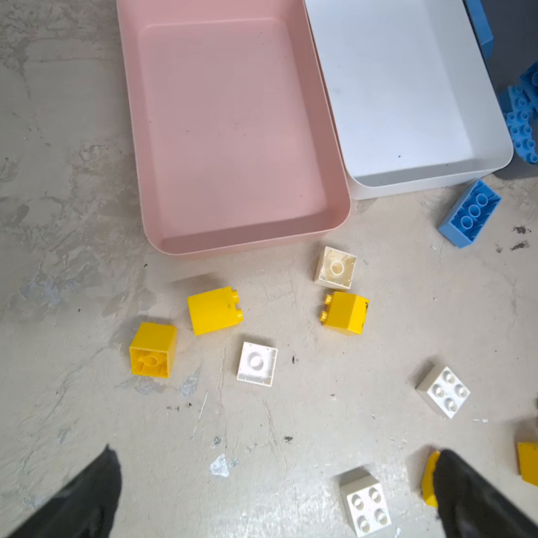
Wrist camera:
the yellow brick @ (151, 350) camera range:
26.3 cm.
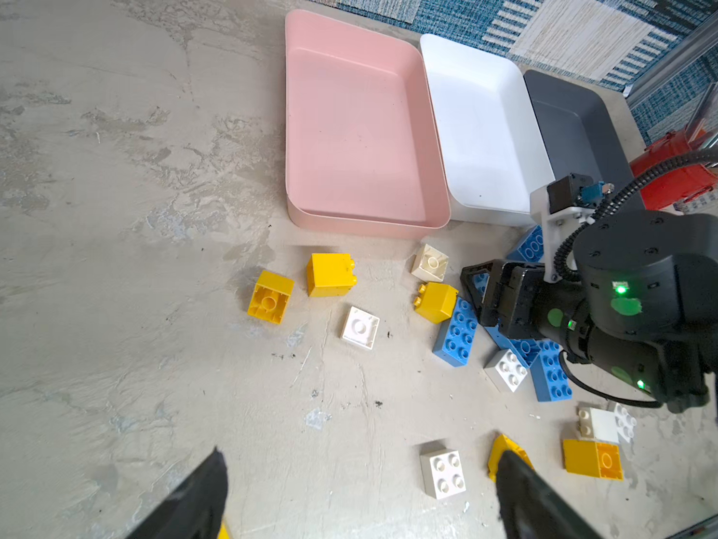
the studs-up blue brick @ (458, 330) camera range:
34.6 cm.
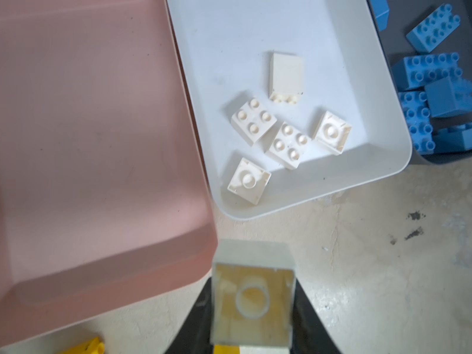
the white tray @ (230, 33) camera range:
21.4 cm.
